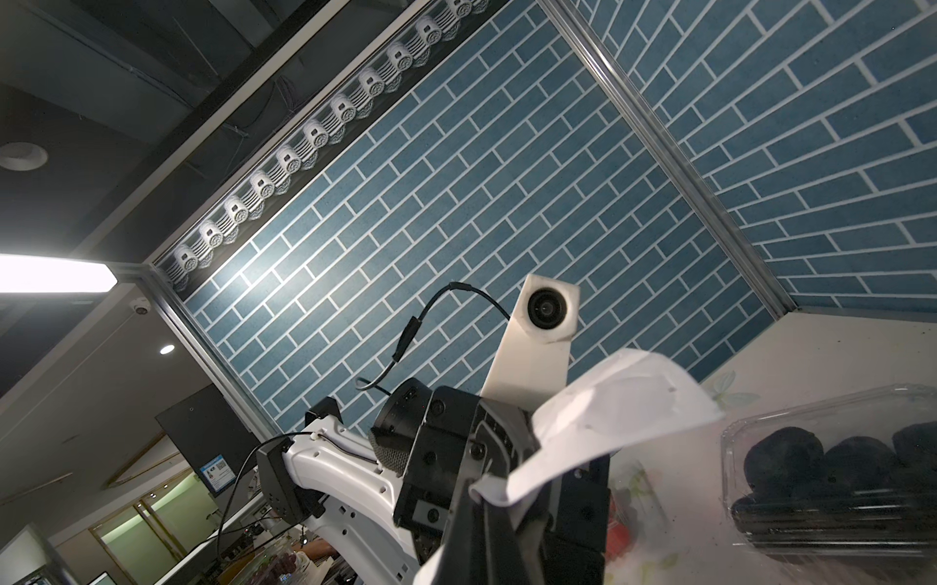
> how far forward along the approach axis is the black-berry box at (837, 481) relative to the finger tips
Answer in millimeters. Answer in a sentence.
Only counting the approach direction, the black-berry box at (837, 481) is forward of the fingertip plane by 147 mm.
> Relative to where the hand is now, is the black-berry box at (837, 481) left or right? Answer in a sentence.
Horizontally, the black-berry box at (837, 481) is offset from the gripper to the right.
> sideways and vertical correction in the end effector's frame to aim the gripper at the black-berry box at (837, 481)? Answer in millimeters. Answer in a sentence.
Aligning the claw with the black-berry box at (837, 481) in the gripper frame takes 341 mm right and 190 mm down.
